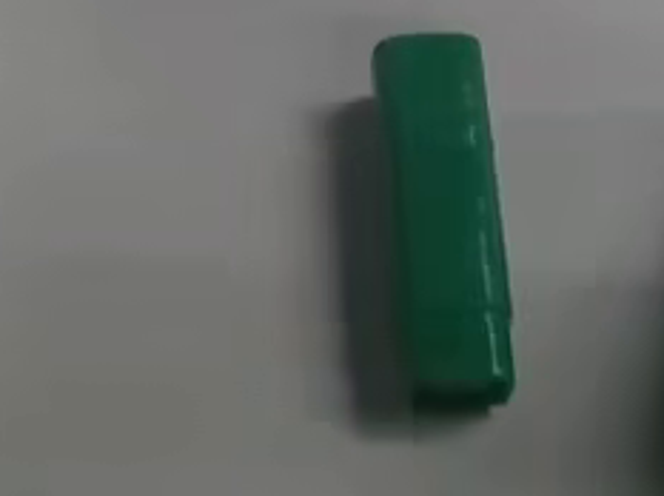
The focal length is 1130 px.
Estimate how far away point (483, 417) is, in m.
0.09
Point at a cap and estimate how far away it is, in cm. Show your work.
Pixel: (440, 220)
Opposite edges: (427, 35), (464, 413)
Size in pixels = sqrt((464 - 427)^2 + (413 - 35)^2) = 380 px
Physical size ≈ 3.2 cm
Depth = focal length * physical size / size in pixels = 1130 * 3.2 / 380 = 9.5 cm
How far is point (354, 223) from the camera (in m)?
0.10
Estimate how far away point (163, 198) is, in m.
0.10
